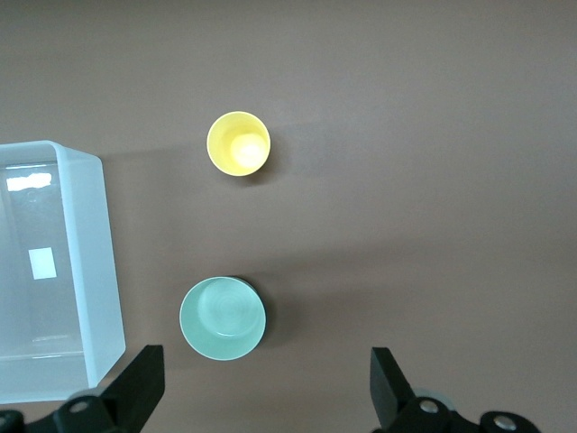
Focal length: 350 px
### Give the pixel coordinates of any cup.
(239, 142)

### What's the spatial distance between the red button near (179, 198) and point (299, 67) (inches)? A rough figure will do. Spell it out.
not visible

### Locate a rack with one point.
no rack visible

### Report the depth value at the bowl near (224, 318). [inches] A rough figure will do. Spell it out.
twenty-one inches

